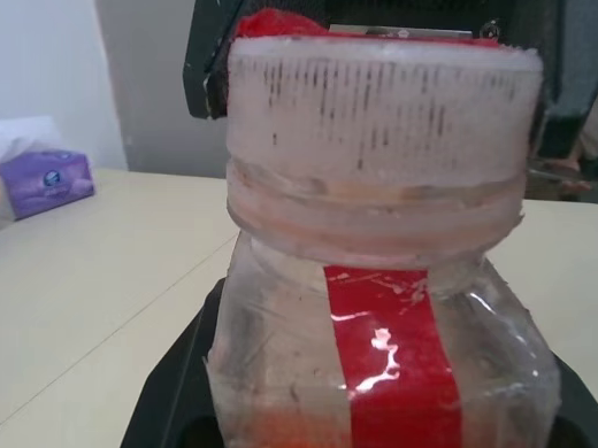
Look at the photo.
[request] Which is at less depth: the spot at pixel (409, 0) or the spot at pixel (27, 123)?
[reply] spot at pixel (409, 0)
[request] Next: the spot at pixel (196, 77) or the spot at pixel (17, 157), which is closer to the camera?
[reply] spot at pixel (196, 77)
[request] what depth is the spot at pixel (31, 398) at
(in centimeters) Leave out the unit.
[reply] 28.2
[request] How far does the spot at pixel (595, 74) lie from the point of view of this shot? (in centimeters) Leave out the unit.
[reply] 5.7
[request] How far does the camera sit from the spot at pixel (161, 369)? (in centimeters) Leave out the unit.
[reply] 6.8
[request] How far is the spot at pixel (31, 398) away from the spot at pixel (196, 77)? (in centimeters) Leave out the unit.
[reply] 29.9
[request] Could you tell me how far apart the spot at pixel (409, 0) and the spot at pixel (595, 74) really are? (in centimeters) Leave out the unit.
[reply] 5.4
[request] Between the spot at pixel (27, 123) and the spot at pixel (17, 157), what's the distance? (in centimeters) Leave out the unit.
[reply] 5.8
